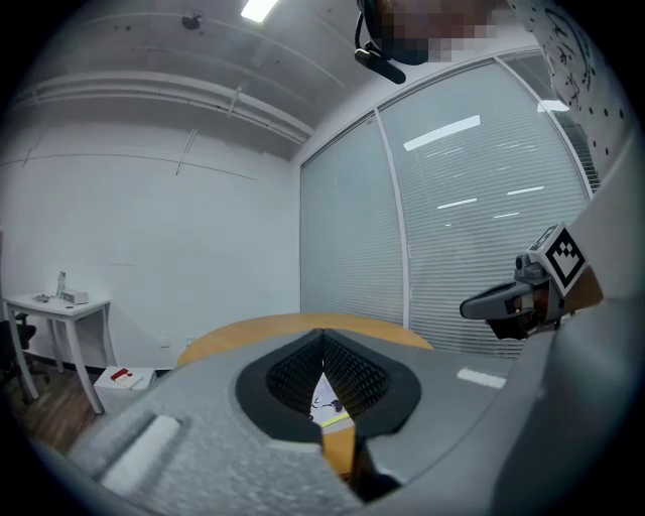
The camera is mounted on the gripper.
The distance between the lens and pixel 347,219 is 1.2 m.
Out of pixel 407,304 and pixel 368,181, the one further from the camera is pixel 368,181.
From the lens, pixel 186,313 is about 1.1 m away.
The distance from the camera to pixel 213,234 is 1.4 m.
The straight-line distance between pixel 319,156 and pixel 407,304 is 1.7 m.
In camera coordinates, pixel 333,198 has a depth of 1.3 m.
